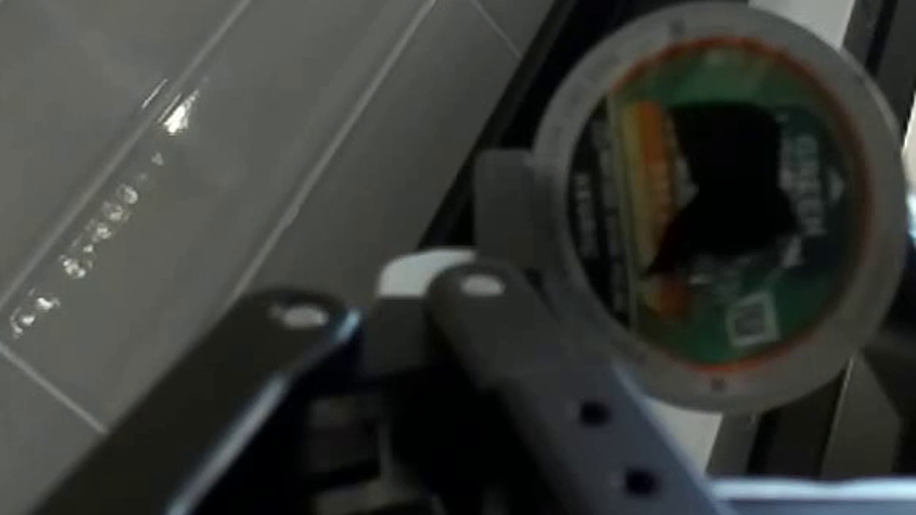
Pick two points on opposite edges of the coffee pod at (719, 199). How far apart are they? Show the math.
Actual size ≈ 4.8 cm
Opposite edges: (570, 72), (873, 331)
Size in the image = √((873 − 570)² + (331 − 72)²) = 399 px
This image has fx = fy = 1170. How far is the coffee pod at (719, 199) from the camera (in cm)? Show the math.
Distance = focal length × actual size / size in the image = 1170 × 4.8 / 399 = 14.1 cm
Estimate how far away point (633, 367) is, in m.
0.144
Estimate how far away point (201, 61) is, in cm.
62.7
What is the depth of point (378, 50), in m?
0.718
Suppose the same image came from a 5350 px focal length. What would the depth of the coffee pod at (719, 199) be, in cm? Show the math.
Distance = focal length × actual size / size in the image = 5350 × 4.8 / 399 = 64.4 cm
